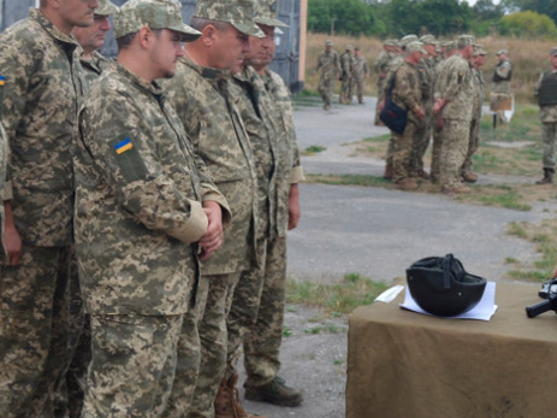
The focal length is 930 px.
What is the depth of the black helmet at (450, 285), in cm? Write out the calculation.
Edges: (406, 283), (486, 283)
Actual size: about 35.5 cm
Size in pixels = 486 - 406 = 80 px
Distance = focal length * actual size / size in pixels = 930 * 35.5 / 80 = 412.7 cm
